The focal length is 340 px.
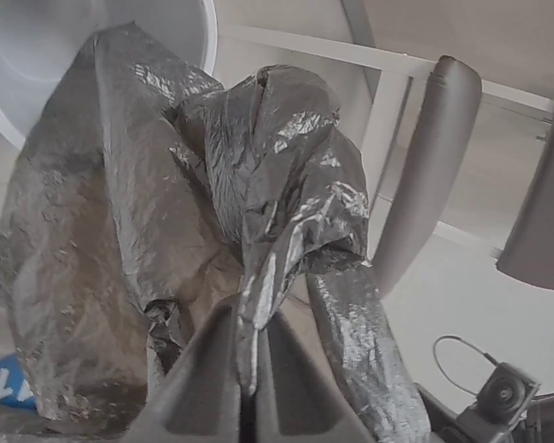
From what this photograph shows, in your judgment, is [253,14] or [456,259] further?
[456,259]

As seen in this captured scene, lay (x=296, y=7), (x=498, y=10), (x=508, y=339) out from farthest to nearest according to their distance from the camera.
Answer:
1. (x=508, y=339)
2. (x=296, y=7)
3. (x=498, y=10)

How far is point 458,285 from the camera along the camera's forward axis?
1057 mm

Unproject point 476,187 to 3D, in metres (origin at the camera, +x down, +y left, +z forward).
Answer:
(-0.087, -0.696, 1.124)

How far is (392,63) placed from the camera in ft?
1.32

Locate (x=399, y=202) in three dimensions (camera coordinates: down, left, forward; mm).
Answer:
(-19, -156, 431)

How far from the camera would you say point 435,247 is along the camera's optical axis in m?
1.12

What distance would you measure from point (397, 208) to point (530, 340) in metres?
0.88

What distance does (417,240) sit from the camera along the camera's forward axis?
0.53m

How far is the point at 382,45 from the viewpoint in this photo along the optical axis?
0.82 m

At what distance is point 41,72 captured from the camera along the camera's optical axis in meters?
0.39

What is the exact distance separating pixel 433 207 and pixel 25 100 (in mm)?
597

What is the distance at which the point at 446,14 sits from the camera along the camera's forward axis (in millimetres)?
604

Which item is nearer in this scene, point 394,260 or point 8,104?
point 8,104

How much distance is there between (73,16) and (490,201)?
1272 mm

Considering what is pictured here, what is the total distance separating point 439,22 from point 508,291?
0.83 meters

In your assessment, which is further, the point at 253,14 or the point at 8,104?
the point at 253,14

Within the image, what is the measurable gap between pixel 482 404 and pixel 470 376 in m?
0.98

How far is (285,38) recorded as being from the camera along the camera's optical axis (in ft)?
1.60

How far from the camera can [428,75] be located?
37.6 cm

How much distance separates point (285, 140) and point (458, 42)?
79.5 cm

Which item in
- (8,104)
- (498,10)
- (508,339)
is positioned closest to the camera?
(8,104)

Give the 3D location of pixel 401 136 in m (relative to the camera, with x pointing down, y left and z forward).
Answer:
(-0.105, -0.166, 0.432)
